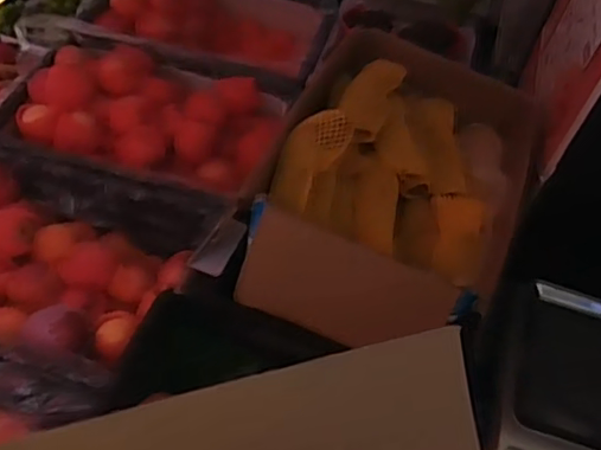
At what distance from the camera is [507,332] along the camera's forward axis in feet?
3.242

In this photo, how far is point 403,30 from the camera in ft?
5.151

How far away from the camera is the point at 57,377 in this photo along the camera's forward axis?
928mm

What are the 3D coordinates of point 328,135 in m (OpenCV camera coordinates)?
(0.040, -0.119, 0.907)

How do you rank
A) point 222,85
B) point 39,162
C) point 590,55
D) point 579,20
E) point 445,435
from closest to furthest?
point 445,435
point 590,55
point 579,20
point 39,162
point 222,85

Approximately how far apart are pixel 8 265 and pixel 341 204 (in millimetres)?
540

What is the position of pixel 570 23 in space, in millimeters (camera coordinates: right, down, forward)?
(442, -329, 1093)

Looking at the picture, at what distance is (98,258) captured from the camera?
1.104 meters

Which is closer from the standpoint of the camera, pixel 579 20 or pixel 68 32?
pixel 579 20

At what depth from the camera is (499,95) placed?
3.571 ft

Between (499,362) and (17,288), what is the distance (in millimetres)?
743

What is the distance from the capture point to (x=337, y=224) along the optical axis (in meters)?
0.906

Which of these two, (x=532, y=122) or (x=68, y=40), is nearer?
(x=532, y=122)

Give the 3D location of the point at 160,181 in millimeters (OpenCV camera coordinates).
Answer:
(-226, -71, 1132)

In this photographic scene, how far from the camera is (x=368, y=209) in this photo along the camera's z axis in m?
0.929

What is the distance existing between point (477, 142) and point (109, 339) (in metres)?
0.645

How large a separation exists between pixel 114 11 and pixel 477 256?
38.08 inches

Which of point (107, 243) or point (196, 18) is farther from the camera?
point (196, 18)

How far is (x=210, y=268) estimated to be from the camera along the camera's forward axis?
3.411ft

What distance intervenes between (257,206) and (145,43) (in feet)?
2.278

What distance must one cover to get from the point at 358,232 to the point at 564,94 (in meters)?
0.400

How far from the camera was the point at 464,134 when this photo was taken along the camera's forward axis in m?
1.094

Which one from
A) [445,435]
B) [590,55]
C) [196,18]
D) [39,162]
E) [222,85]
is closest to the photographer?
[445,435]
